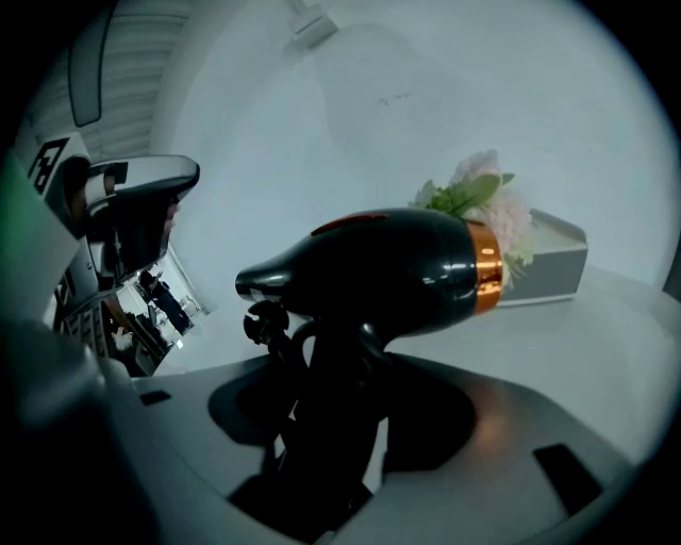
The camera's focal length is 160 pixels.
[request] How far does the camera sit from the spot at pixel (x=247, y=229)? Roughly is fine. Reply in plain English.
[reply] The spot at pixel (x=247, y=229) sits about 0.57 m away.
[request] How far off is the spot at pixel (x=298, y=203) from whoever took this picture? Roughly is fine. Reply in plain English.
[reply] Depth: 0.40 m.
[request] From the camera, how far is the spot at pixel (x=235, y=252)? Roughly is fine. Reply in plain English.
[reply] About 0.69 m.
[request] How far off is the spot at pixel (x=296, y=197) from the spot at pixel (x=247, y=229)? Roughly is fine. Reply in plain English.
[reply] Best guess: 0.31 m.
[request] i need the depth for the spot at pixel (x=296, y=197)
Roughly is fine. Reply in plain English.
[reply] It's about 0.40 m away.
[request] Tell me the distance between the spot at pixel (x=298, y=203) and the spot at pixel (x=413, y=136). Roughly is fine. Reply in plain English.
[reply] The distance is about 0.31 m.
